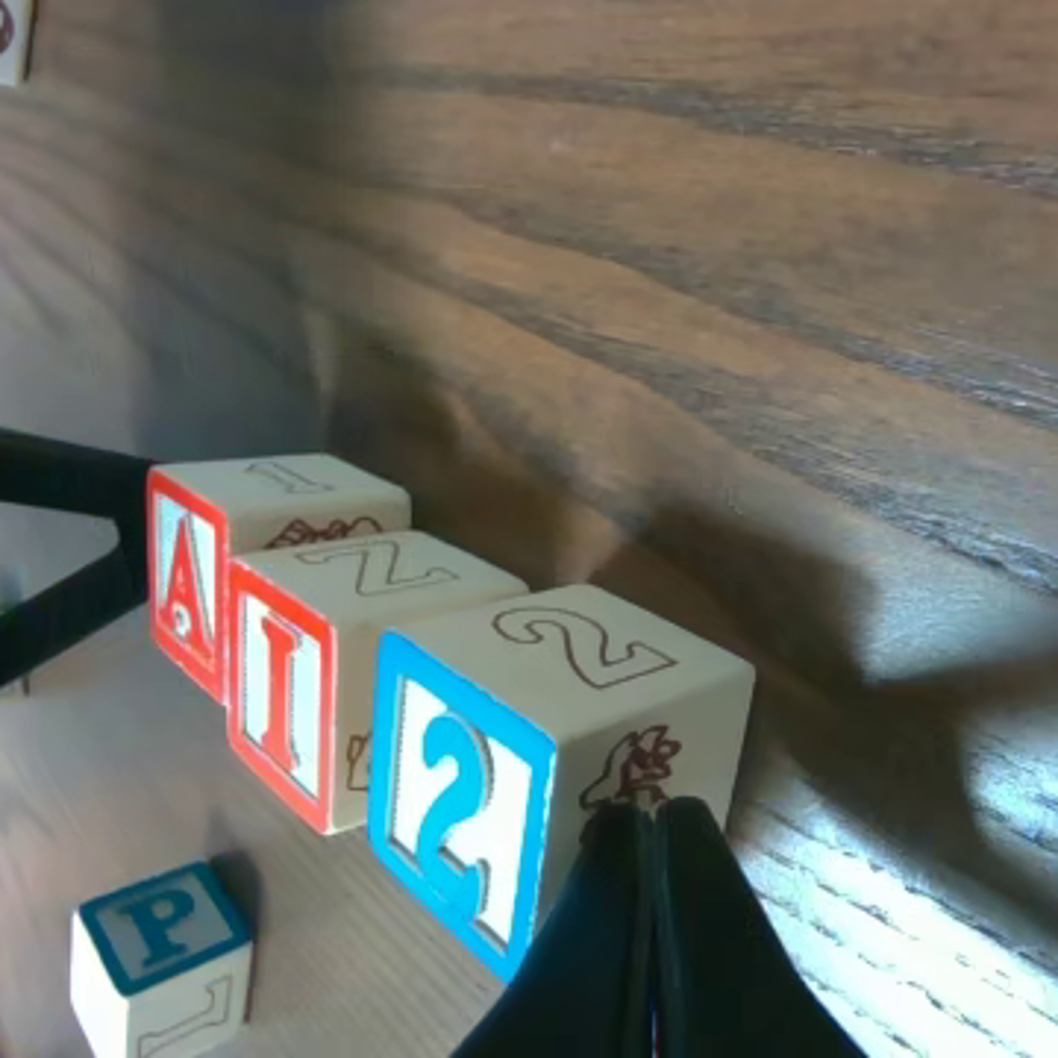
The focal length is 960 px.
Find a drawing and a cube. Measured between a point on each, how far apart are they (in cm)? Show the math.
Drawing: pixel (601, 665), depth ≈ 10.1 cm
Cube: pixel (242, 504), depth ≈ 13.4 cm
Difference in the image plane ≈ 5.5 cm
Depth difference = 13.4 - 10.1 = 3.3 cm
Total distance = √(difference in the image plane² + depth difference²) = √(5.5² + 3.3²) = 6.4 cm
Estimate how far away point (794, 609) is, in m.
0.102
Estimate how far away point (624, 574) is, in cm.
11.9
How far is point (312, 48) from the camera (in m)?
0.155
